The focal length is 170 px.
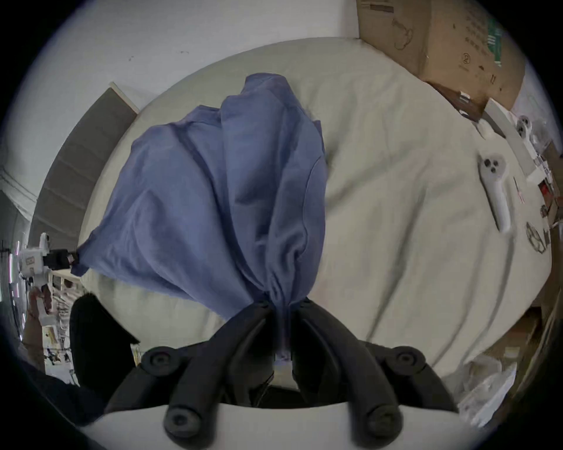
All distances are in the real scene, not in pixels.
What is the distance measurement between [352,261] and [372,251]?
2.3 centimetres

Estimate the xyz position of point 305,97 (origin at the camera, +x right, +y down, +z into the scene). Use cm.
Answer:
(4.4, -23.0, 24.0)

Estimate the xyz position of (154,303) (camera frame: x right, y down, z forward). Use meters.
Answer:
(-0.189, 0.118, 0.183)

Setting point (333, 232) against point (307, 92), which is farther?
point (307, 92)

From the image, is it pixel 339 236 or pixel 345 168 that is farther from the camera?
pixel 345 168

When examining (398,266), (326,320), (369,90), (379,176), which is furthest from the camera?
(369,90)

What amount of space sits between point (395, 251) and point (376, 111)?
21.9 cm

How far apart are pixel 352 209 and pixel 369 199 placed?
0.02 metres

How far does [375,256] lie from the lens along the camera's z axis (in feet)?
0.47

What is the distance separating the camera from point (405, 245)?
13.7 cm

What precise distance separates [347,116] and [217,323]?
0.33m

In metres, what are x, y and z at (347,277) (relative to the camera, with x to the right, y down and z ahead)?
(0.062, 0.048, 0.143)

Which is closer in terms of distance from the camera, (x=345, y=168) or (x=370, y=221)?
(x=370, y=221)

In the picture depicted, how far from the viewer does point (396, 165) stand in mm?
165

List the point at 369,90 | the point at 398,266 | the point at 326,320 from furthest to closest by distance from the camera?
the point at 369,90
the point at 398,266
the point at 326,320

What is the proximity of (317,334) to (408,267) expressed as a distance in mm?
128

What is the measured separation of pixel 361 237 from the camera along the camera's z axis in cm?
15.1

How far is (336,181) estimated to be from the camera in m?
0.18

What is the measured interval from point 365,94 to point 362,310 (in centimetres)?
33.9

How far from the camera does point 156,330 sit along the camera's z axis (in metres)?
0.17

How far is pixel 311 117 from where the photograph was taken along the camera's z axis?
217mm

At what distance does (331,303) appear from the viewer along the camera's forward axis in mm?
139

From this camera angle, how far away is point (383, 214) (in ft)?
0.50
